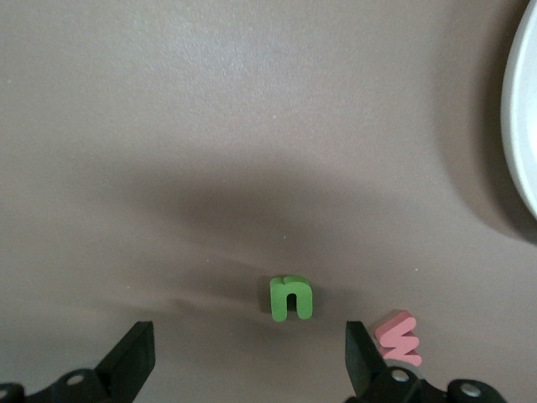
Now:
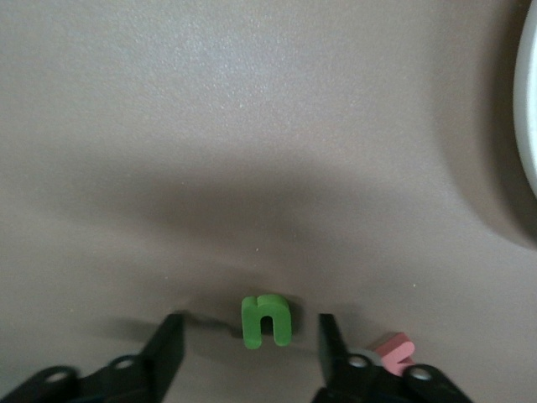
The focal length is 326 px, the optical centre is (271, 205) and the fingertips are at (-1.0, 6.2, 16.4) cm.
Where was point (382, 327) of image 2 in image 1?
[388, 305]
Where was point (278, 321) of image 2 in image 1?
[301, 298]
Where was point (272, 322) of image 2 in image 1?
[296, 299]
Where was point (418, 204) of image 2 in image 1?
[420, 200]
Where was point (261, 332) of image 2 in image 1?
[287, 307]
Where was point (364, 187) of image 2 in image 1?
[375, 186]
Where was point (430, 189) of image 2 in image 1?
[430, 187]
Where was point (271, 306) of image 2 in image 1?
[295, 285]
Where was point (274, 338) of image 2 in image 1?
[298, 313]
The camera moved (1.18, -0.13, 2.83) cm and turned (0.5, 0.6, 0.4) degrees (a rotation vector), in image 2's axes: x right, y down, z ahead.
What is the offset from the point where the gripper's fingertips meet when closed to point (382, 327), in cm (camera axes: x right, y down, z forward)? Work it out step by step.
In image 1: (388, 305)
Lens distortion: small
Without the rotation = (388, 305) rotated by (-0.5, -0.6, -0.4) degrees = (385, 307)
Parallax in y = 307 - 327 = -20 px
Pixels from centre = 307 - 205 = 102 px
Depth = (focal length · move down - pixels from centre · move ahead) / parallax = (326 · (-0.13) - 102 · 2.83) / (-20) = (-42.38 - 288.66) / (-20) = -331.04 / (-20) = 16.6 cm
Right of the camera = (x - centre x) · depth / focal length = (382 - 271) · 16.6 / 326 = 5.7 cm
Down from the camera = (y - centre y) · depth / focal length = (327 - 205) · 16.6 / 326 = 6.2 cm
Offset = (right, down, depth) - fingertips = (5.7, 6.2, 16.6) - (-1.0, 6.2, 16.4) = (6.7, 0.0, 0.2) cm
Between the fingers? no
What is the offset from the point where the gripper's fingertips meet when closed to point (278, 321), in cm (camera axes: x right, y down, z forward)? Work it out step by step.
In image 1: (301, 298)
Lens distortion: small
Without the rotation = (301, 298) rotated by (-0.5, -0.6, -0.4) degrees = (298, 301)
Parallax in x = 298 - 278 = 20 px
Pixels from centre = 298 - 271 = 27 px
Depth = (focal length · move right - pixels from centre · move ahead) / parallax = (326 · 1.18 - 27 · 2.83) / 20 = (384.68 - 76.41) / 20 = 308.27 / 20 = 15.4 cm
Right of the camera = (x - centre x) · depth / focal length = (278 - 271) · 15.4 / 326 = 0.3 cm
Down from the camera = (y - centre y) · depth / focal length = (321 - 205) · 15.4 / 326 = 5.5 cm
Offset = (right, down, depth) - fingertips = (0.3, 5.5, 15.4) - (-1.0, 6.2, 16.4) = (1.3, -0.7, -1.0) cm
Between the fingers? yes
